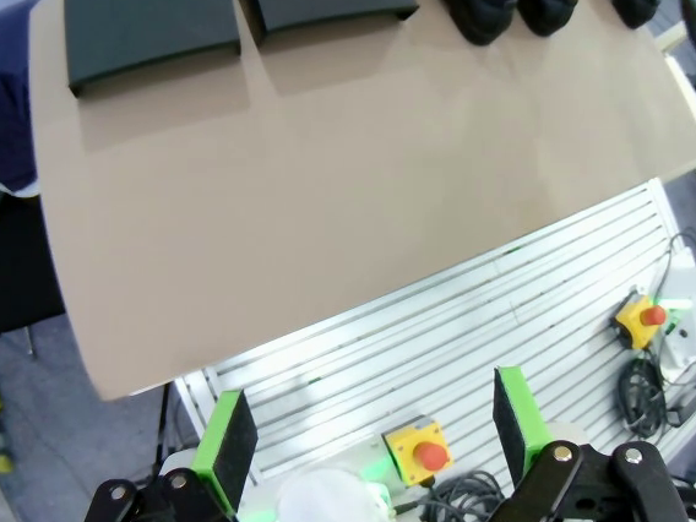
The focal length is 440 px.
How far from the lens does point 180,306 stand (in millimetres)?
470

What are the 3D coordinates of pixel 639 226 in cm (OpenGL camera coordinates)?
(62.1, 7.6, -80.8)

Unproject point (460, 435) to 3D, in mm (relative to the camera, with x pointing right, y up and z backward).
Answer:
(176, -277, -653)

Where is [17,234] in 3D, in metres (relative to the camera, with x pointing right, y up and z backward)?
(-0.813, 0.066, -0.880)

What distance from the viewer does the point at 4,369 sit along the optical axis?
115.3cm

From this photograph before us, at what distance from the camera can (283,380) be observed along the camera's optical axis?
2.020 feet

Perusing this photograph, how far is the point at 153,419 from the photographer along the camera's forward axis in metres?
1.236

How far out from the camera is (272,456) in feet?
1.939

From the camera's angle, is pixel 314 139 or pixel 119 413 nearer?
pixel 314 139

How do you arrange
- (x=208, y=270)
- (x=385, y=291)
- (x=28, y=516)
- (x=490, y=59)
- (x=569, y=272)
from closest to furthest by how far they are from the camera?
(x=208, y=270), (x=385, y=291), (x=490, y=59), (x=569, y=272), (x=28, y=516)

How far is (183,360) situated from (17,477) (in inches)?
51.52

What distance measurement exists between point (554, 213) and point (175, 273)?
1.685 feet

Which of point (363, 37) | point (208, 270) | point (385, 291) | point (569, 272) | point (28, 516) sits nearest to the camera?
point (208, 270)

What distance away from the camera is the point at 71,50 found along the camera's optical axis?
1.357 ft

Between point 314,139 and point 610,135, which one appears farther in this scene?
point 610,135

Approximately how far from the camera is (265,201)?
510mm

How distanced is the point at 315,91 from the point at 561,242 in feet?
1.690

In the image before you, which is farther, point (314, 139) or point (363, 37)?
point (363, 37)

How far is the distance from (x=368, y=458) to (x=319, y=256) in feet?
1.046

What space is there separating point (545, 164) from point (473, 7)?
0.845 feet

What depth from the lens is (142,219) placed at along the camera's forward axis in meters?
0.475

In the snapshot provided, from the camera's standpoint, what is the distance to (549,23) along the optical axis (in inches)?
24.45

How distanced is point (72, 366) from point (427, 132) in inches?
50.59
